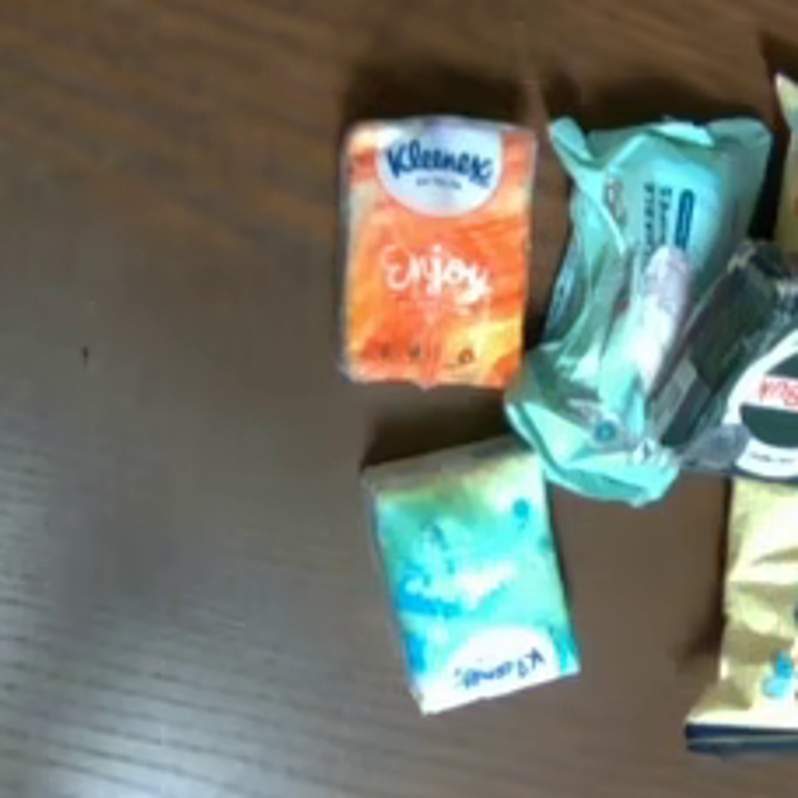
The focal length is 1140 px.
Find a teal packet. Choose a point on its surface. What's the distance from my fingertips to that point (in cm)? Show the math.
Where the fingertips would meet: at (380, 775), depth ≈ 9.5 cm
Teal packet: at (670, 176), depth ≈ 32.6 cm
Forward = object depth - fingertip depth = 32.6 - 9.5 = 23.1 cm
Right of the fingertips ≈ 8.1 cm
Down from the fingertips ≈ -9.0 cm
Distance = √(forward² + right² + down²) = √(23.1² + 8.1² + (-9.0)²) = 26.1 cm
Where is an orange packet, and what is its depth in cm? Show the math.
Pixel: (435, 166)
Edges: (435, 383), (439, 117)
Size in the image = √((439 - 435)² + (383 - 117)²) = 266 px
True size ≈ 7.5 cm
Depth = focal length × true size / size in the image = 1140 × 7.5 / 266 = 32.1 cm
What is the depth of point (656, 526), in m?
0.380
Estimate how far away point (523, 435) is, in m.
0.328
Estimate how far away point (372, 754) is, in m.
0.375
